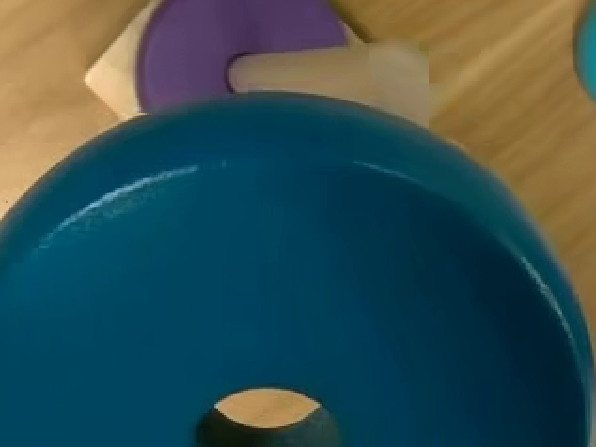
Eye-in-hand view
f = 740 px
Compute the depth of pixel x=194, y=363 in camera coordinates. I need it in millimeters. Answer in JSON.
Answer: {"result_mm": 68}
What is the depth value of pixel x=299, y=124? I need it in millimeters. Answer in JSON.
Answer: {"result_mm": 65}
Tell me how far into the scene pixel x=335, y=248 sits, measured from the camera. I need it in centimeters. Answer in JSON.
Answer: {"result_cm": 6.5}
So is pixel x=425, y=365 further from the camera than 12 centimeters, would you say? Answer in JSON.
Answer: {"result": false}
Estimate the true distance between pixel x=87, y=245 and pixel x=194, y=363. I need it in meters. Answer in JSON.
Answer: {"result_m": 0.015}
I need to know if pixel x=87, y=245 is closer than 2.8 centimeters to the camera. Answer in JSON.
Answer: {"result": false}
